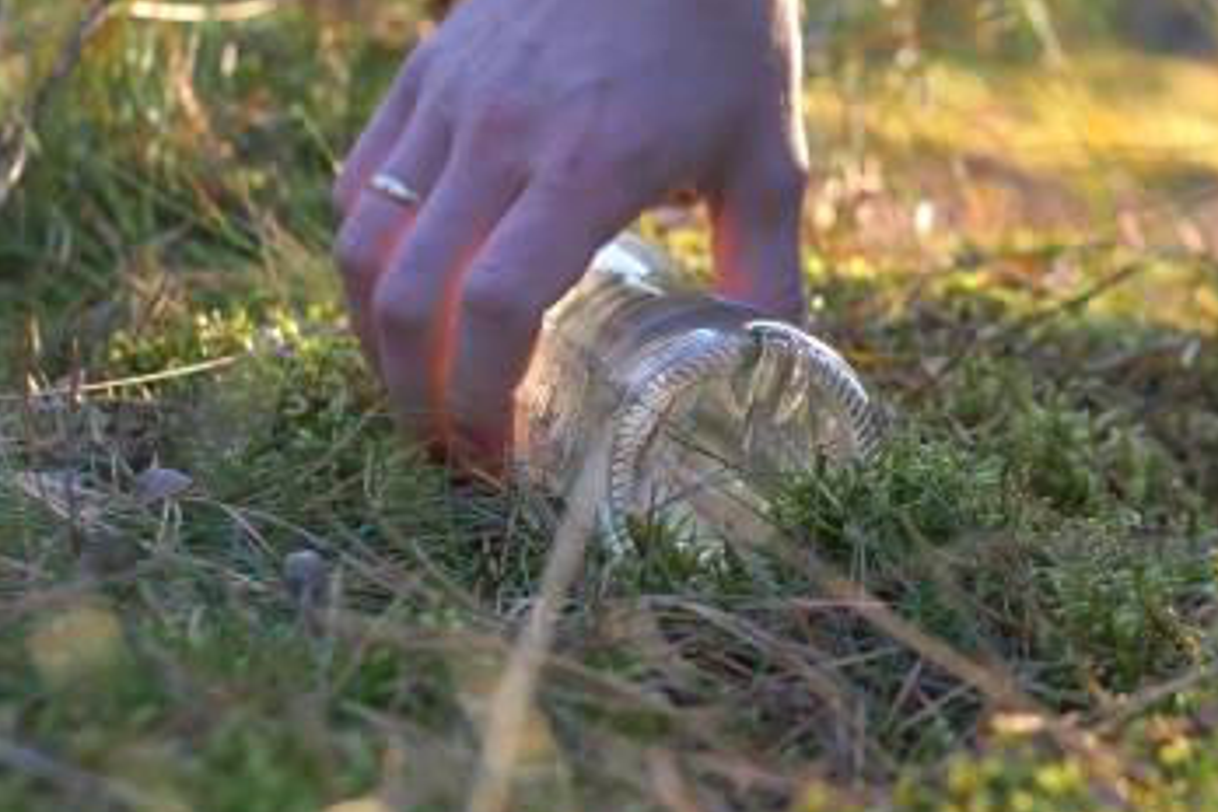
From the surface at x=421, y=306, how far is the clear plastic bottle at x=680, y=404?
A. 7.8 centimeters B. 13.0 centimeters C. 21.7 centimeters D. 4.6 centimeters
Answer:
A
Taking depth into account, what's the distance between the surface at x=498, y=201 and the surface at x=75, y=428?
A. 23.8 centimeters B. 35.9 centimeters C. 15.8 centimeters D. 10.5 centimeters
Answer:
C
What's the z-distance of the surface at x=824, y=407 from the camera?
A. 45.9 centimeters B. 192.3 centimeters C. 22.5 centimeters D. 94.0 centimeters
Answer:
D
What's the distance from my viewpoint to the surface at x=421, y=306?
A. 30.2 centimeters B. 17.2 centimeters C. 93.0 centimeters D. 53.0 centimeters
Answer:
C
